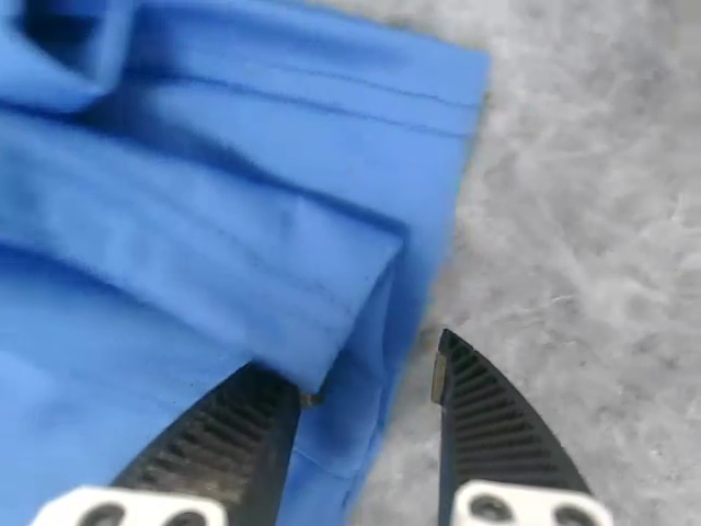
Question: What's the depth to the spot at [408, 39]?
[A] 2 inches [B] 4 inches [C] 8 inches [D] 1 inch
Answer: B

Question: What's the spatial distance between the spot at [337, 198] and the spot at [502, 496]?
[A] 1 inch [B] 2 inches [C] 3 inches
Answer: C

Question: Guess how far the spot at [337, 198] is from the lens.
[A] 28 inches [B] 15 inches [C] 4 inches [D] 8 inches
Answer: C

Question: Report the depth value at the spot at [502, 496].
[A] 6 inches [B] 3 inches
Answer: B

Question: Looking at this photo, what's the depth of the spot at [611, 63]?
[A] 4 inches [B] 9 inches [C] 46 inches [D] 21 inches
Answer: A

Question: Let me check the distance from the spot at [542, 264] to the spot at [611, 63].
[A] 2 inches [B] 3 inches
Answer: A

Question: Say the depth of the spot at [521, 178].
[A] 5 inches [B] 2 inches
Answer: A

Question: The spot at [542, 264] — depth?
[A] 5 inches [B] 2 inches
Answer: A

